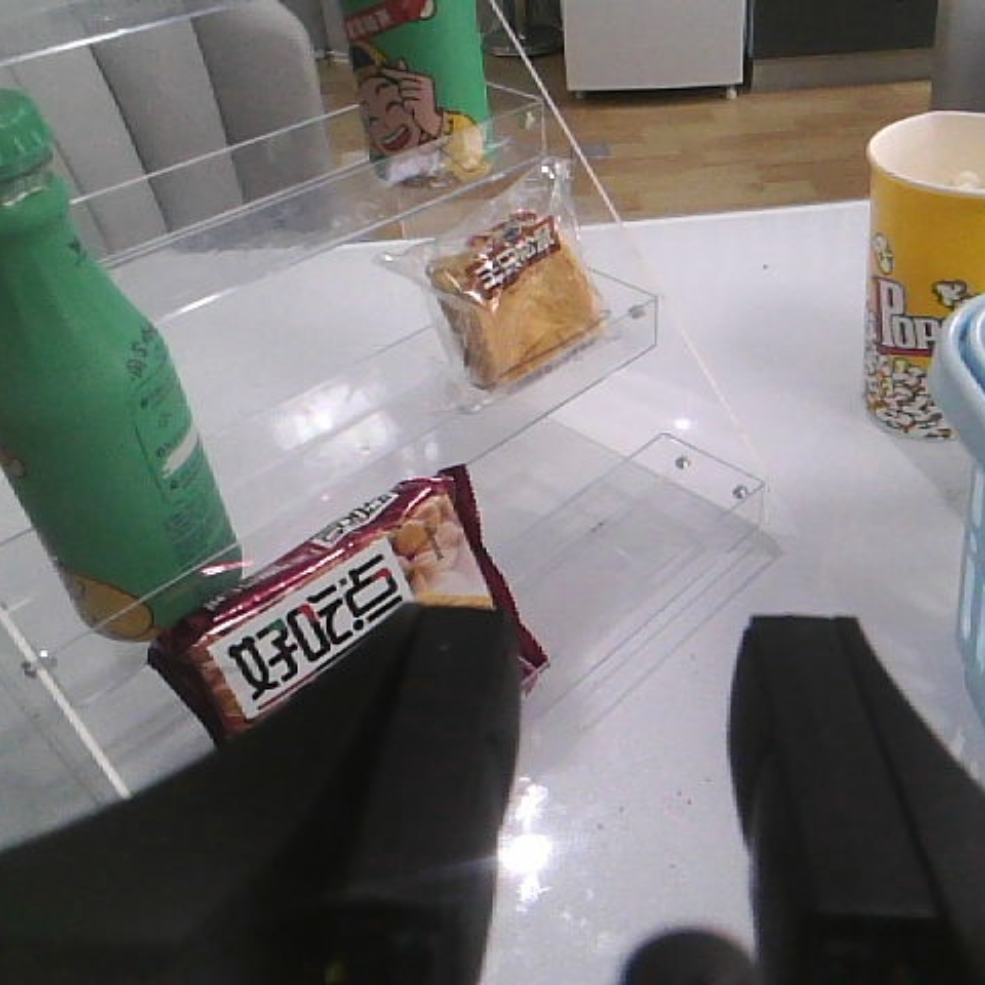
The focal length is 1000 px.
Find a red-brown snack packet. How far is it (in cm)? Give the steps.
Position in the image: (407, 548)
Opposite edges: (187, 703), (497, 571)
Size in pixels = √((497 − 187)² + (703 − 571)²) = 337 px
True size ≈ 13.9 cm
Depth = focal length × true size / size in pixels = 1000 × 13.9 / 337 = 41.2 cm
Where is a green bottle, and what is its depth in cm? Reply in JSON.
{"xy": [83, 409], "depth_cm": 34.1}
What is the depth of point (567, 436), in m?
0.67
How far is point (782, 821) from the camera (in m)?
0.08
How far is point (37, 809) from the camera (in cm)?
46.2
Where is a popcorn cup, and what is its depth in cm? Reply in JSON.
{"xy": [981, 159], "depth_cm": 61.4}
